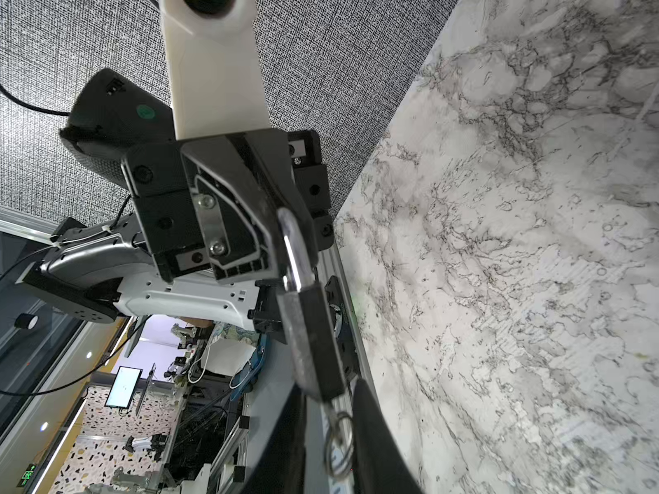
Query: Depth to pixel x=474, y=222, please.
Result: Roughly 30.0 centimetres.
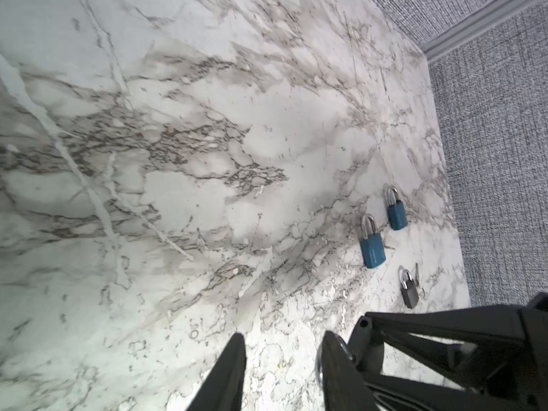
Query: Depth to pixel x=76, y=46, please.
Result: Roughly 14.5 centimetres.
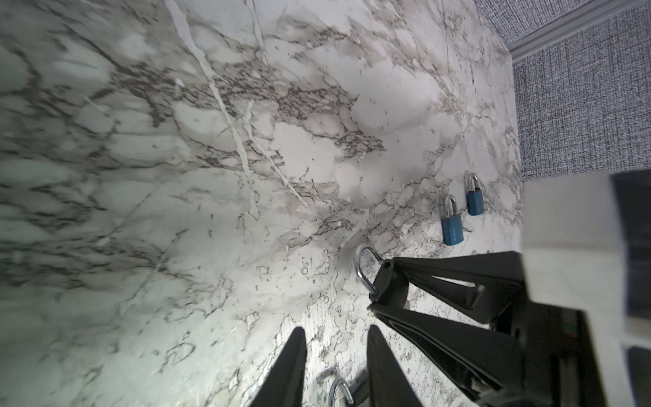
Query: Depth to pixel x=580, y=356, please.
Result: Roughly 9.9 centimetres.
